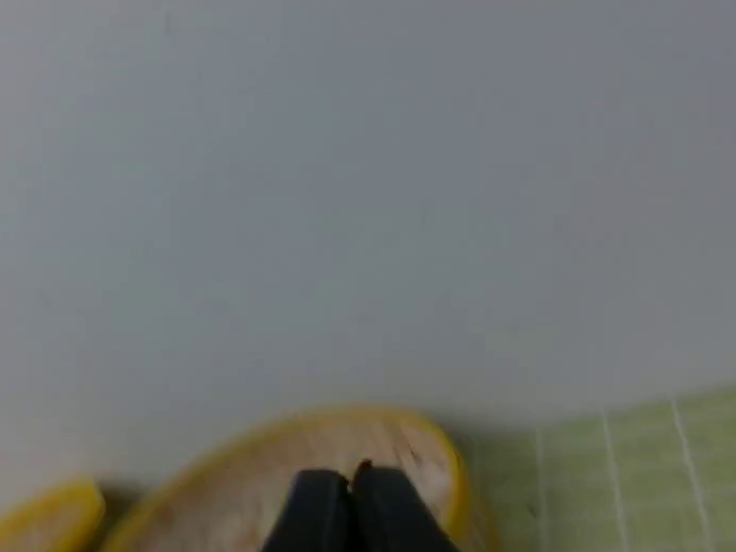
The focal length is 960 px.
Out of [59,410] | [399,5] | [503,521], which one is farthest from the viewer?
[59,410]

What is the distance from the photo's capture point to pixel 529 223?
0.639m

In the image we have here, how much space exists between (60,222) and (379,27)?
27.1cm

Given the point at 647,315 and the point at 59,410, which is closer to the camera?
the point at 647,315

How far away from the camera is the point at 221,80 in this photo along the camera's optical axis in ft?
2.012

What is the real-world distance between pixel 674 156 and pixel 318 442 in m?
0.324

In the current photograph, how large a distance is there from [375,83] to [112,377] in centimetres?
32.4

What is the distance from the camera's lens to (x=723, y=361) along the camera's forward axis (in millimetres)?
675

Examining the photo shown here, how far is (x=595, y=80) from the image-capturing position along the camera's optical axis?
587 millimetres

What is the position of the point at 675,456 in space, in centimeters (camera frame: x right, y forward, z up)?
(20.2, 64.8, -11.9)

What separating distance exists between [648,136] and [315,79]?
20.7 centimetres

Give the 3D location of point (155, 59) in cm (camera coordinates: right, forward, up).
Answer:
(-13.5, 61.2, 13.8)

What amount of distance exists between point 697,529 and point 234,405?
0.347 meters

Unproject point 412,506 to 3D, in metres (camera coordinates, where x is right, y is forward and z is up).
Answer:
(0.005, 0.104, -0.025)

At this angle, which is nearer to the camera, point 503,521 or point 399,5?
point 399,5

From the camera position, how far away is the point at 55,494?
827 mm

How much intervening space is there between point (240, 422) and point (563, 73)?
36.6 centimetres

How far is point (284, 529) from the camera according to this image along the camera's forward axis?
3.83 inches

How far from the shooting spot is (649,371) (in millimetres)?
686

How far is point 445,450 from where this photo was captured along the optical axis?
63.8 centimetres

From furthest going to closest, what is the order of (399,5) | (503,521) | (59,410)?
1. (59,410)
2. (503,521)
3. (399,5)

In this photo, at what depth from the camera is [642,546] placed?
0.588 m
